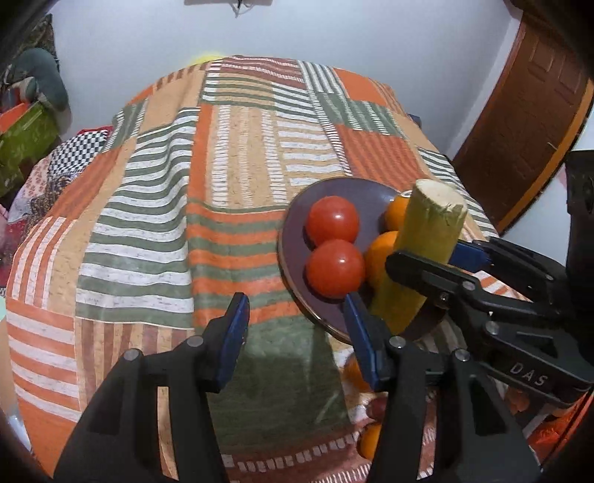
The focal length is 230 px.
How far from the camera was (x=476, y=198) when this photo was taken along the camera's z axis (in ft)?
5.06

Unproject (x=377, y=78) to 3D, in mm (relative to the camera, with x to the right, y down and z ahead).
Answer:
(493, -994, 1088)

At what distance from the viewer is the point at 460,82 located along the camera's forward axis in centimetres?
111.4

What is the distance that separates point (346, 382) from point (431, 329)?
91 mm

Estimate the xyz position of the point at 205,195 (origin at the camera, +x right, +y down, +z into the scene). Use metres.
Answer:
(-0.092, -0.045, 0.211)

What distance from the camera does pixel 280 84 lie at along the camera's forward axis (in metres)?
0.36

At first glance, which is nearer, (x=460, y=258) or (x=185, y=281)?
(x=460, y=258)

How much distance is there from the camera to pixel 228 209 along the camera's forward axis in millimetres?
220

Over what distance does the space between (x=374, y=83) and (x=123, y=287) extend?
698mm

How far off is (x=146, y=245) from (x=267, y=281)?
0.397 ft

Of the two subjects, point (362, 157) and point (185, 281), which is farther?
point (362, 157)

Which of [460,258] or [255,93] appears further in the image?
[255,93]

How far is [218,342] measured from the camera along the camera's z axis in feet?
0.25

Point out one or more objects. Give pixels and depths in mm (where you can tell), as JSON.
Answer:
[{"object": "wooden door", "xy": [526, 130]}, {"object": "striped patchwork bedspread", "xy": [222, 167], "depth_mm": 243}, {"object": "plate", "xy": [297, 219], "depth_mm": 213}]

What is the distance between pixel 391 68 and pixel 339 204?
1433 mm

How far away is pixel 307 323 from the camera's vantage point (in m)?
0.17

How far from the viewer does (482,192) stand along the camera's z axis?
4.814ft

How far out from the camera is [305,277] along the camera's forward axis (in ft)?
0.60
